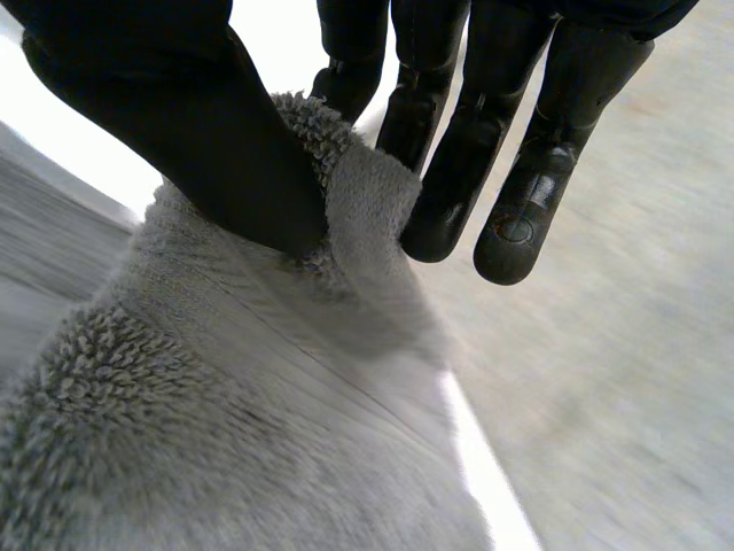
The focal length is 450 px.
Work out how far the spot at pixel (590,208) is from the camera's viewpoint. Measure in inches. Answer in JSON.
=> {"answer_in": 23.6}
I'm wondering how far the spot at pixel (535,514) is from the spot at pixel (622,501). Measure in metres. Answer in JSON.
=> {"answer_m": 0.094}
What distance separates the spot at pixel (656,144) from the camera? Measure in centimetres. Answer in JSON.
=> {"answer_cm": 57.9}
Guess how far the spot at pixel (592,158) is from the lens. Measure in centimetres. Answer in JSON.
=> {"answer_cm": 61.9}
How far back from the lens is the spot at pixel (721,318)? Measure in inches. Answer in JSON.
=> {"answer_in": 18.9}
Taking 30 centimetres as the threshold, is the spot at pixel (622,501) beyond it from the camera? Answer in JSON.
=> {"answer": true}
